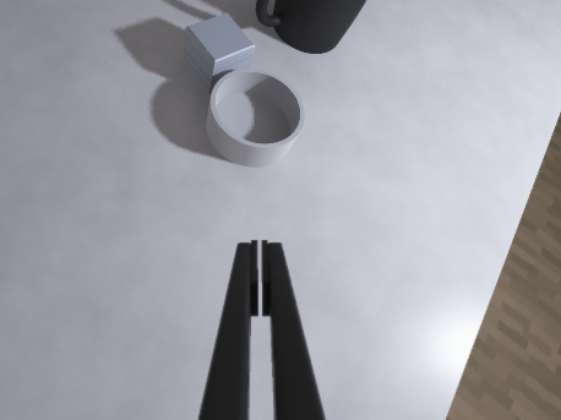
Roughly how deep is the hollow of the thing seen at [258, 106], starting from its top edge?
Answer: 1.0 in
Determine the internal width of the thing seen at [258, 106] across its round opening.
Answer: 2.7 in
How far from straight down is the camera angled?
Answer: 28°
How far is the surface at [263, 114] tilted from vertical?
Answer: 90°
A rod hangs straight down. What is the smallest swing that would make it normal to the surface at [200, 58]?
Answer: 90°
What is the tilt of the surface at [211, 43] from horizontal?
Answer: 1°
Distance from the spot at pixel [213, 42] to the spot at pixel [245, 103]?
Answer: 2.2 in
